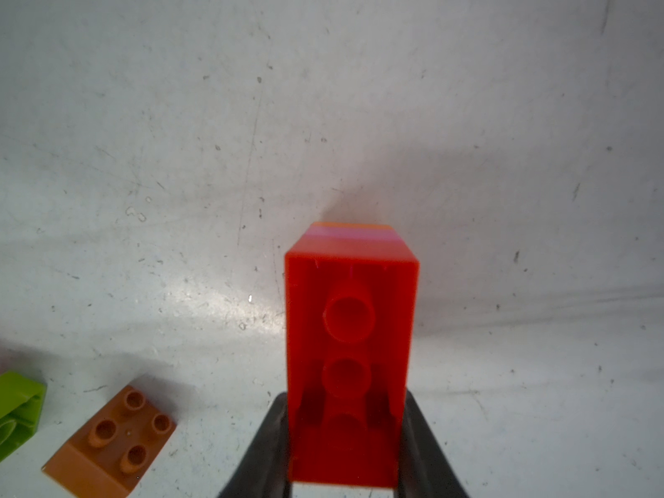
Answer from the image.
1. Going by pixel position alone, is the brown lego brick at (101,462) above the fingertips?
no
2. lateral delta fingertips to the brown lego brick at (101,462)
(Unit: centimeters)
left by 9.6 cm
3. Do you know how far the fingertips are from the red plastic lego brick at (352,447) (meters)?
0.020 m
